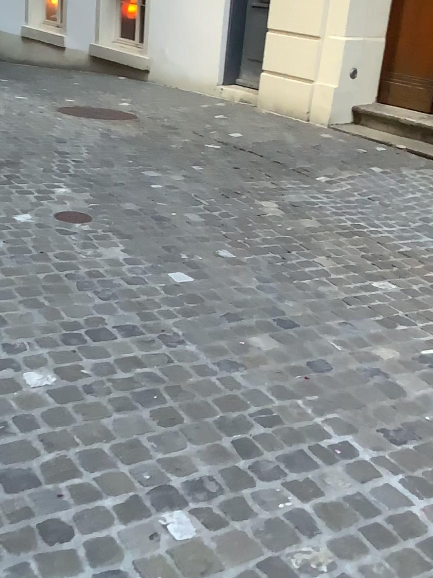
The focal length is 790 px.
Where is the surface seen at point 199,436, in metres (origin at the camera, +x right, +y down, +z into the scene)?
(-0.05, 0.41, 2.23)

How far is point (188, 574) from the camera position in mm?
1729

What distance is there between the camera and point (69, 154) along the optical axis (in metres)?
4.81

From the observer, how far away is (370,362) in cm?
285

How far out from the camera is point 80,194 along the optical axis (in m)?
4.10

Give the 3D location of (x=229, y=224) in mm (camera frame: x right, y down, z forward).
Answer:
(66, -332, 4064)

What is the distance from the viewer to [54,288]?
9.81 ft

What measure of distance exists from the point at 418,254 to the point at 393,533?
2307 mm

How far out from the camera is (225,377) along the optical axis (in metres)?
2.58

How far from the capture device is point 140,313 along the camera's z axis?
2911 millimetres

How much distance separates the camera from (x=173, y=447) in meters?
2.16

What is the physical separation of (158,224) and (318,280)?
34.2 inches

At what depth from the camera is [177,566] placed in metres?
1.74

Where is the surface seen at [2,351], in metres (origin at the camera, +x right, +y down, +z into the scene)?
(-0.67, 0.20, 2.48)
